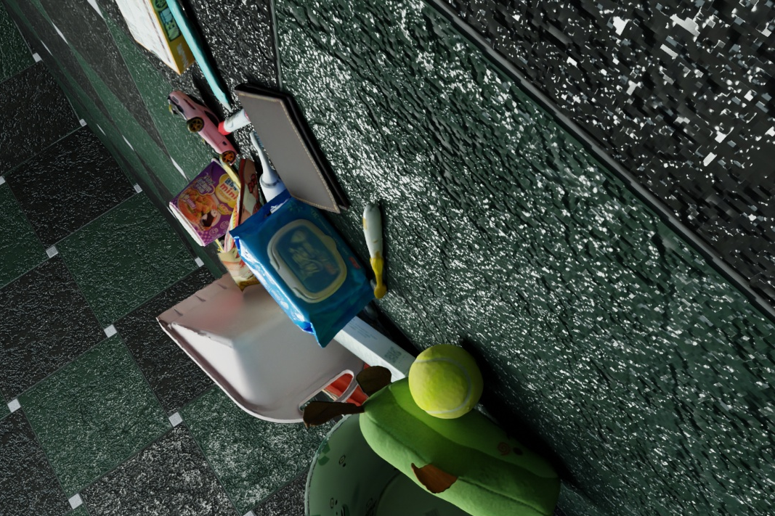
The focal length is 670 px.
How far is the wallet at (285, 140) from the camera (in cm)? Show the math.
Edge pixels: (258, 86), (328, 211)
True span ≈ 13.0 cm
Apparent span = √((328 − 258)² + (211 − 86)²) = 143 px
Depth = focal length × true span ÷ apparent span = 670 × 13.0 ÷ 143 = 60.9 cm
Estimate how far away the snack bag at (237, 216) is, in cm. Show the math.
Edge pixels: (241, 159), (238, 287)
True span ≈ 16.7 cm
Apparent span = √((241 − 238)² + (287 − 159)²) = 128 px
Depth = focal length × true span ÷ apparent span = 670 × 16.7 ÷ 128 = 87.4 cm
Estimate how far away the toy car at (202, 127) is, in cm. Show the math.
Edge pixels: (170, 93), (237, 154)
True span ≈ 11.1 cm
Apparent span = √((237 − 170)² + (154 − 93)²) = 91 px
Depth = focal length × true span ÷ apparent span = 670 × 11.1 ÷ 91 = 81.7 cm
